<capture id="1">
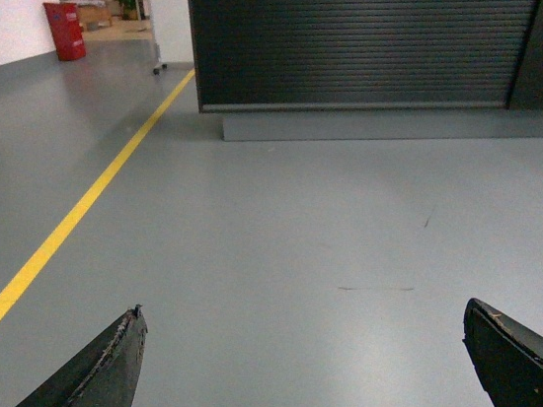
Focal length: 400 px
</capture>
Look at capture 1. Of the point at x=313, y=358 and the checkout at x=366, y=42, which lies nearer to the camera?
I'd say the point at x=313, y=358.
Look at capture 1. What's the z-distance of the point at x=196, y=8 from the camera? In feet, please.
Its depth is about 5.4 feet.
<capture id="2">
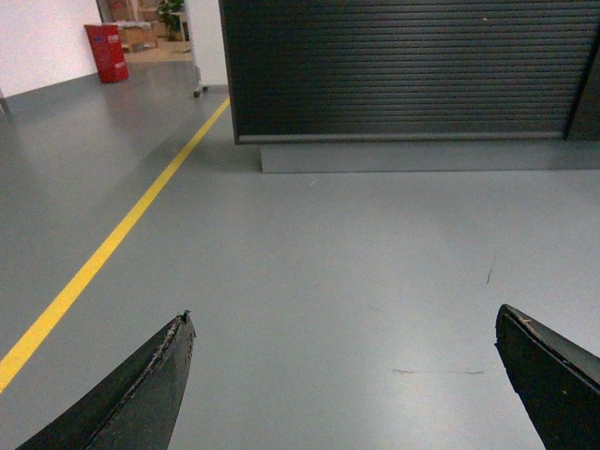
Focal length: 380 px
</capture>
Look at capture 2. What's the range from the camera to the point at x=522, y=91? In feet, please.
Close to 4.6 feet.
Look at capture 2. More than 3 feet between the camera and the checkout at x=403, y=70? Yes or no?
yes
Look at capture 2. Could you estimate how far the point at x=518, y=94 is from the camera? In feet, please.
The depth is 4.6 feet.
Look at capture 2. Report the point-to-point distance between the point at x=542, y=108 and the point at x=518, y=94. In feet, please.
About 0.4 feet apart.
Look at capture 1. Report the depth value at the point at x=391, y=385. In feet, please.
I'd estimate 2.3 feet.
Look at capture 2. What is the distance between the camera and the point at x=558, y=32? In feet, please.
Looks like 4.3 feet.
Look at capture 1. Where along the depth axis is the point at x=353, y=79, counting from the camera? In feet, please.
5.7 feet from the camera.
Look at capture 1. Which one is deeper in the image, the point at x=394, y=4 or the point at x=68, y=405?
That would be the point at x=394, y=4.
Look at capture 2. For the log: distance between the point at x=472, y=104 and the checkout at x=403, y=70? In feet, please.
They're about 1.0 feet apart.
